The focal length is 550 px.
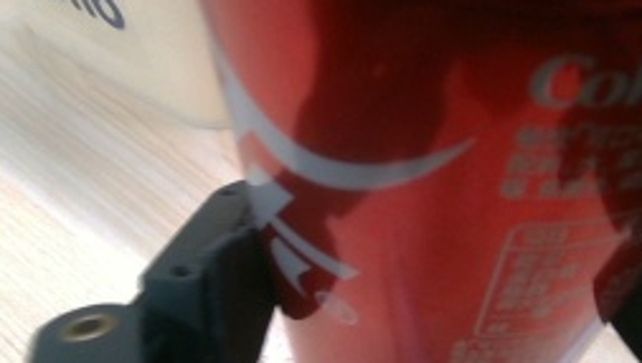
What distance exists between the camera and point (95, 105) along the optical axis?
23.1 cm

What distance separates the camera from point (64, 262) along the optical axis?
185 millimetres

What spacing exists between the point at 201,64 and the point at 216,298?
13.4 centimetres

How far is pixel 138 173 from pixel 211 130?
0.102ft

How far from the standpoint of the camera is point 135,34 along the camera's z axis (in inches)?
7.60

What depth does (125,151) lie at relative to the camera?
21.5 centimetres

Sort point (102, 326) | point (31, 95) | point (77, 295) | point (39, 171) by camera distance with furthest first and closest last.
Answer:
point (31, 95), point (39, 171), point (77, 295), point (102, 326)

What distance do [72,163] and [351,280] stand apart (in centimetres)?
17.6

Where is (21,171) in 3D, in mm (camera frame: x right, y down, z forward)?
(-106, -4, 211)

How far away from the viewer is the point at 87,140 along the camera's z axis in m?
0.219

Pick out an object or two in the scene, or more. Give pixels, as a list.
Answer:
- can (460,184)

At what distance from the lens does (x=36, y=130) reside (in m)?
0.224

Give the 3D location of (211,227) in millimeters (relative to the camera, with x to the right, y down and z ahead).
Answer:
(-15, 7, 82)

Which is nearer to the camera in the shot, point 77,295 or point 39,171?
point 77,295

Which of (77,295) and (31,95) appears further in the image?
(31,95)

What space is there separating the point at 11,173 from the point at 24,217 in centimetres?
2.2

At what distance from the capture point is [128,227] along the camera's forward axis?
193 mm

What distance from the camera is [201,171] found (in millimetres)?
206
